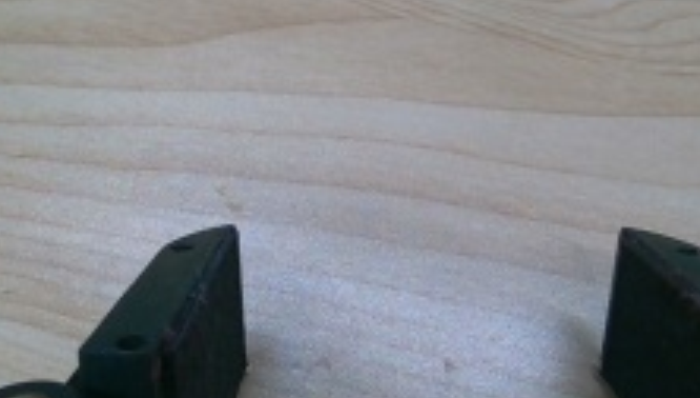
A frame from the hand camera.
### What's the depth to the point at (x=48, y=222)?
0.120 m

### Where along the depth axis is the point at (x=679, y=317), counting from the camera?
0.075 m

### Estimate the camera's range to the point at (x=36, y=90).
0.137 m

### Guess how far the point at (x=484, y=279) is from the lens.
0.111 m

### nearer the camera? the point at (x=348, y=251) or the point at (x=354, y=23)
the point at (x=348, y=251)

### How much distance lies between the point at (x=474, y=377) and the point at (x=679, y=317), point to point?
0.036 m

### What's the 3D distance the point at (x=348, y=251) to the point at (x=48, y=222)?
0.052 m

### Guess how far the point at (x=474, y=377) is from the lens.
0.102 m

